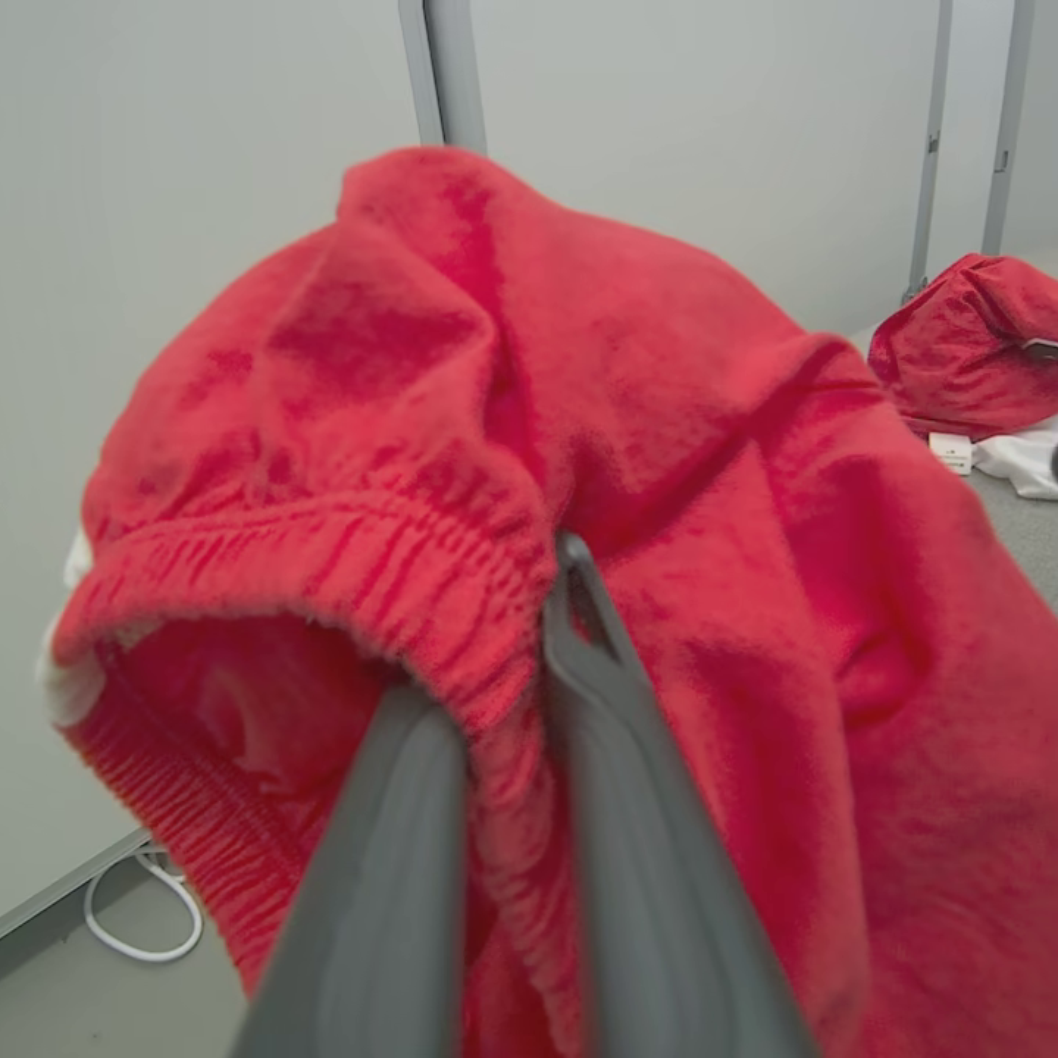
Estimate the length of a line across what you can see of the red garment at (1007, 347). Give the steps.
Actual span ≈ 12.2 cm
Edge pixels: (983, 255), (1028, 426)
Span in the image = sqrt((1028 - 983)^2 + (426 - 255)^2) = 177 px
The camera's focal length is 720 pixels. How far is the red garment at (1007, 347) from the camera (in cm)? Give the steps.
Depth = focal length * actual span / span in the image = 720 * 12.2 / 177 = 49.6 cm
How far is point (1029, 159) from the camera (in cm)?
124.0
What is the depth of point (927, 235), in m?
1.450
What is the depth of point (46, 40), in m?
0.466
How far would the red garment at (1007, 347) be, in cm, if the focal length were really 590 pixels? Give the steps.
Depth = focal length * actual span / span in the image = 590 * 12.2 / 177 = 40.7 cm
